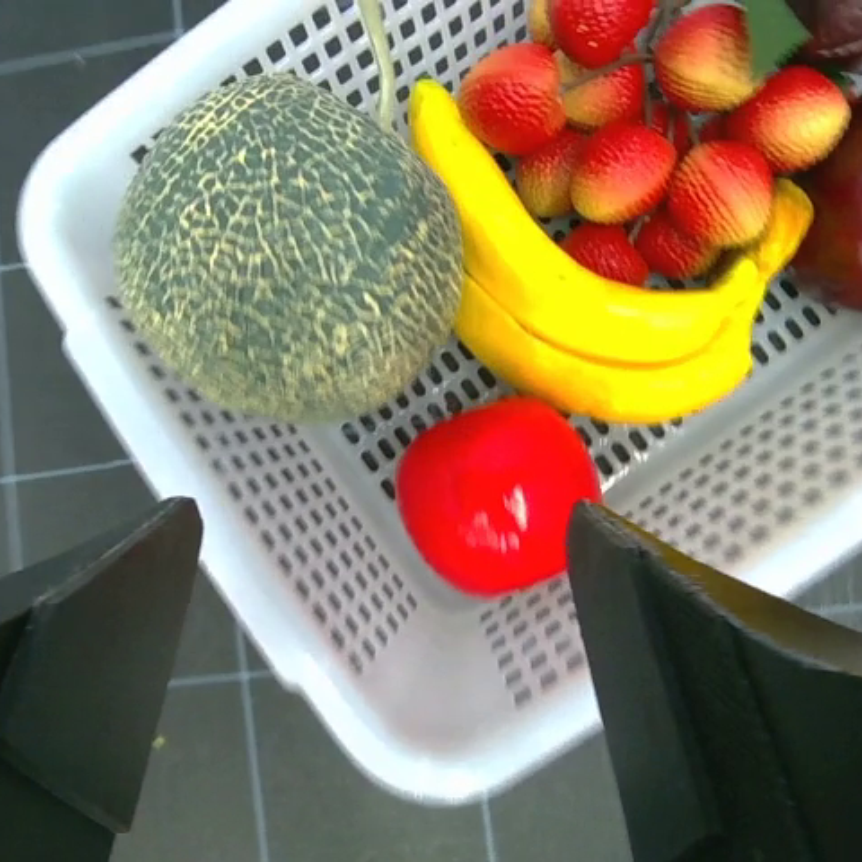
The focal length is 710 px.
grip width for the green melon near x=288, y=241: 4.2 inches
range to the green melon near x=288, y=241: 7.7 inches
